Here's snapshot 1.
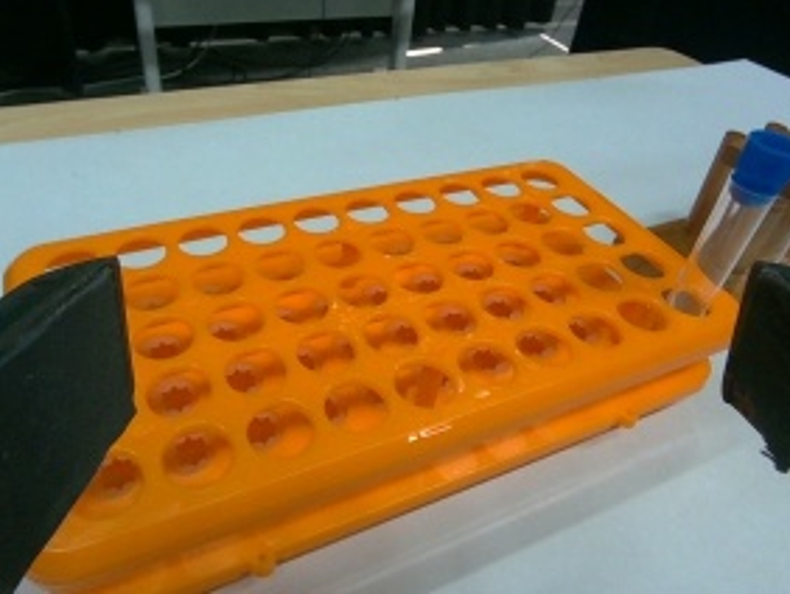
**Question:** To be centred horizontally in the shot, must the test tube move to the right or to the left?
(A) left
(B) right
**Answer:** (A)

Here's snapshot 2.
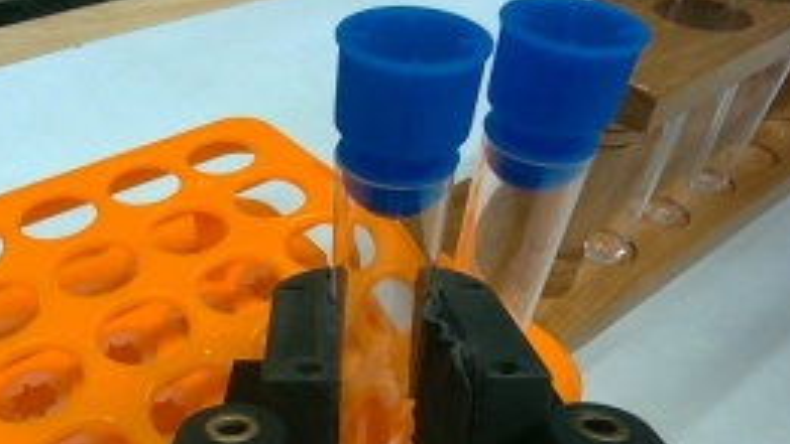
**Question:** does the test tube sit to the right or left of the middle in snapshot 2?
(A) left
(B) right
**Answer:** (B)

